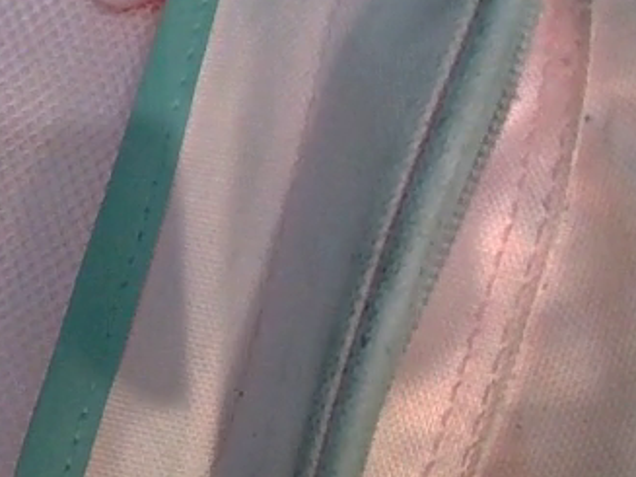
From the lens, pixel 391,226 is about 3.7 inches away.
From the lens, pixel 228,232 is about 4.7 inches away.
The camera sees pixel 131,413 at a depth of 4.5 inches.
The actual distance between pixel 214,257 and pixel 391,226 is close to 1.4 inches.
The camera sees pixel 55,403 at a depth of 4.6 inches.
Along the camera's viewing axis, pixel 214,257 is 4.7 inches out.
